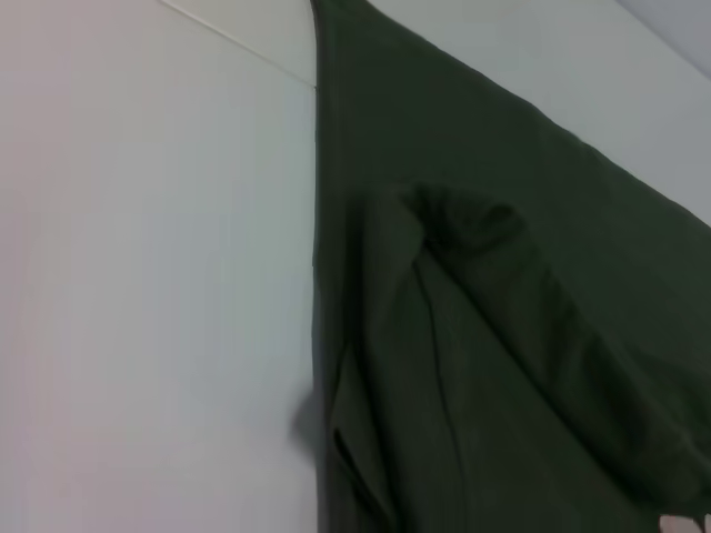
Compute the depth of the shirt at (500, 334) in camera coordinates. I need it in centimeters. 31.4
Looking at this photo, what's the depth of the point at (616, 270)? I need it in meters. 0.439
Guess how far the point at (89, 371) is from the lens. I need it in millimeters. 181
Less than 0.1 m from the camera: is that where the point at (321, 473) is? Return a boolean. False
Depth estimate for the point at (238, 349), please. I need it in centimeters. 21.5
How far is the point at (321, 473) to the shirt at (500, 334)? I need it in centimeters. 13.5
